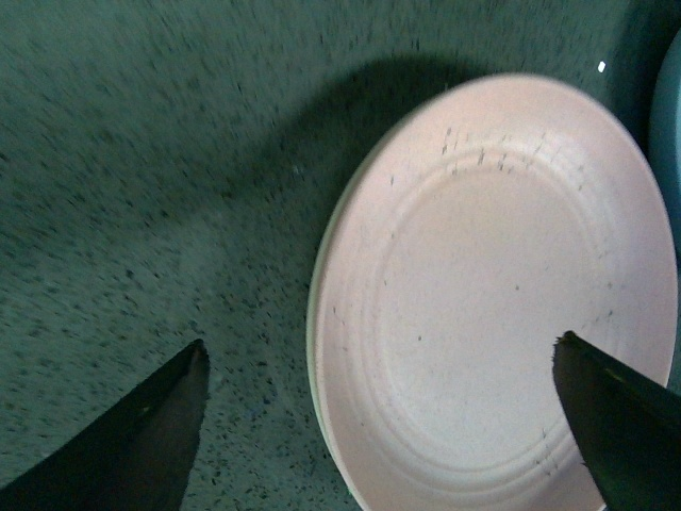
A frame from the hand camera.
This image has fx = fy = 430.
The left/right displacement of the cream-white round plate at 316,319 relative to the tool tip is 1.7 centimetres to the left.
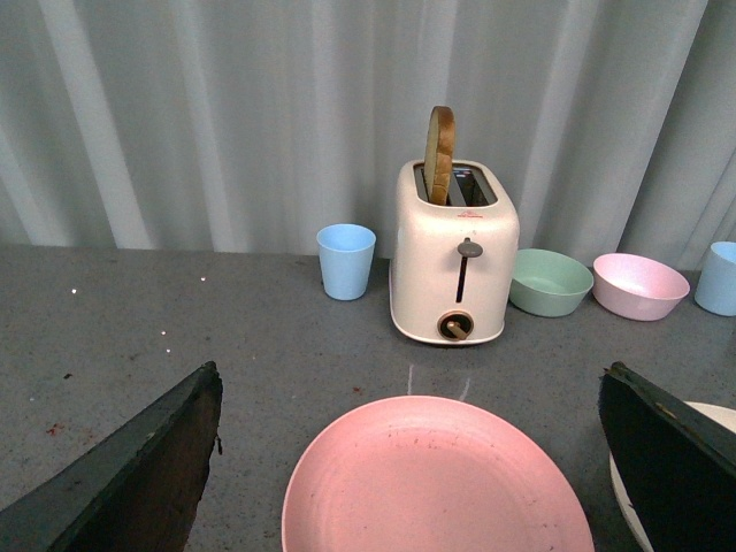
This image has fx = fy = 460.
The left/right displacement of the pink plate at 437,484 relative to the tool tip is 5.2 centimetres to the right.
